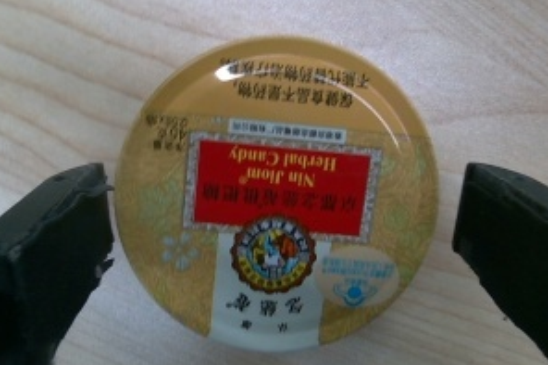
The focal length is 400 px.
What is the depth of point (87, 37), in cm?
10.2
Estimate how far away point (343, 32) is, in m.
0.104
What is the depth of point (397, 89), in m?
0.083
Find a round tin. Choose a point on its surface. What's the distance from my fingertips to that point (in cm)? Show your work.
Where the fingertips would meet: at (281, 182), depth ≈ 11.2 cm
Round tin: at (278, 173), depth ≈ 8.5 cm
Forward = object depth − fingertip depth = 8.5 − 11.2 = -2.7 cm
Right of the fingertips ≈ -0.3 cm
Down from the fingertips ≈ -0.4 cm
Distance = √(forward² + right² + down²) = √((-2.7)² + (-0.3)² + (-0.4)²) = 2.7 cm
